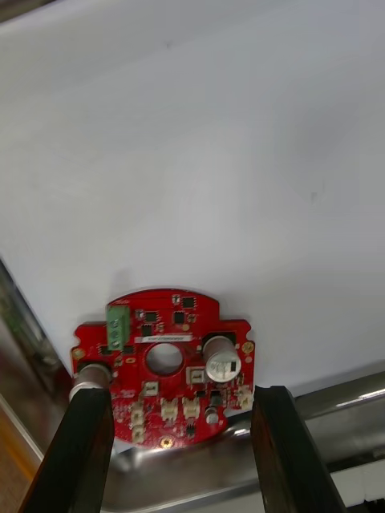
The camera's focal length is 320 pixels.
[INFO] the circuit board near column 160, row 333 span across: 9.1 centimeters
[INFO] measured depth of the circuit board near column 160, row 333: 15.3 centimeters
